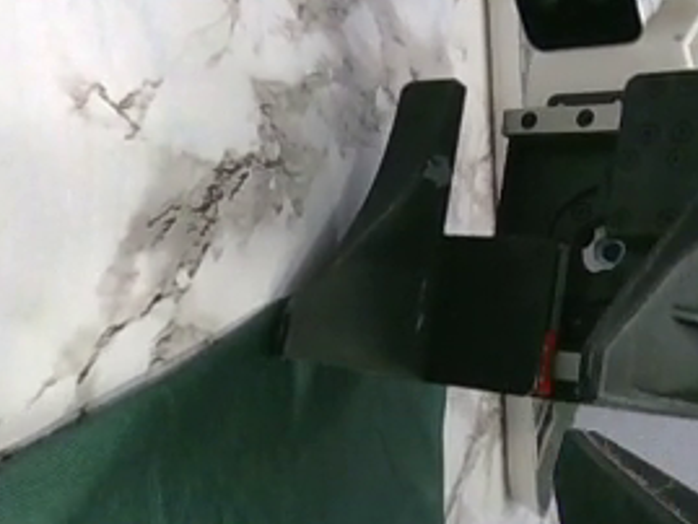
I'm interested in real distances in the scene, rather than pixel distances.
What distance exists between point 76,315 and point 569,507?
9.6cm

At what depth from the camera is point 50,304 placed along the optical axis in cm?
18.0

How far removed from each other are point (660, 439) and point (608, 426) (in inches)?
1.71

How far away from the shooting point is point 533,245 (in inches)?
12.71

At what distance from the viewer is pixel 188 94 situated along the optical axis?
0.23 metres

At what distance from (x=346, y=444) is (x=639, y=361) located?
0.415 feet

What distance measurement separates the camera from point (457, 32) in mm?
504

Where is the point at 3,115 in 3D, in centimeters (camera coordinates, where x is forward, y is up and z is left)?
(16.9, 2.4, 5.7)

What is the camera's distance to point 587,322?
32.3 cm

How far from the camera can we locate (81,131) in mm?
191

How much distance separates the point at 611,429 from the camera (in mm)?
871

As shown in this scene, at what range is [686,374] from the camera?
0.805ft

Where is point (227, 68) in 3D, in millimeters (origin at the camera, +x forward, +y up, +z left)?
(253, 47, 30)

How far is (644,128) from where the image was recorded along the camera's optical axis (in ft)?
1.01

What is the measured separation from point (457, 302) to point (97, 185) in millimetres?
166

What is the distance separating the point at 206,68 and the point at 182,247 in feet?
0.14

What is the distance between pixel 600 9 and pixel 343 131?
0.297 feet

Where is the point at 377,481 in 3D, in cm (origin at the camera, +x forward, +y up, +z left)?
(36.3, -7.9, -1.0)
